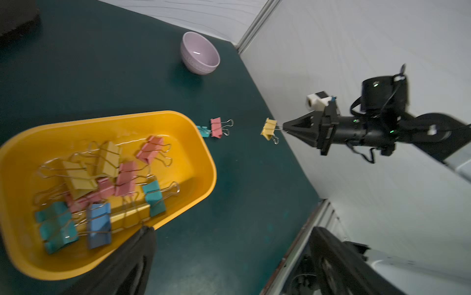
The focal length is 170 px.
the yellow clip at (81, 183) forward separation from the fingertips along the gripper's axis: 0.109 m
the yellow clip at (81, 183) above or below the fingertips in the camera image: above
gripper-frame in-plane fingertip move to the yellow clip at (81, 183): left by 0.199 m, down by 0.055 m
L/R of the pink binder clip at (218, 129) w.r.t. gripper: left
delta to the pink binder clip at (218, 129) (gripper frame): left by 0.038 m, down by 0.080 m, forward by 0.341 m
